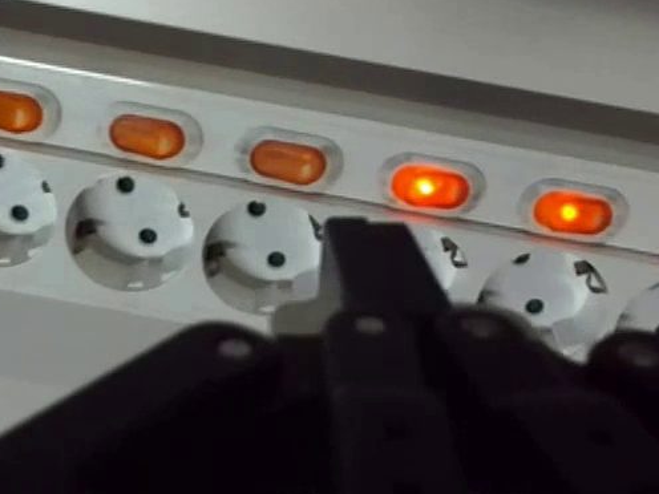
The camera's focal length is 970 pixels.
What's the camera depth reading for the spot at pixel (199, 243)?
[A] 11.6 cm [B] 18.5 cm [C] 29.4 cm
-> [C] 29.4 cm
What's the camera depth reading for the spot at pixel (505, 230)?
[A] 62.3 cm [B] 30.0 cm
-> [B] 30.0 cm
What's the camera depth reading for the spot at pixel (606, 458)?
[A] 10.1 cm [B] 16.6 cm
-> [A] 10.1 cm
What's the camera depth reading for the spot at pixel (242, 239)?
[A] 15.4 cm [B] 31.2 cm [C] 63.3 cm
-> [B] 31.2 cm
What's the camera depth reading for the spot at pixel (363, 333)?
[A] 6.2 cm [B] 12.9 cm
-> [B] 12.9 cm
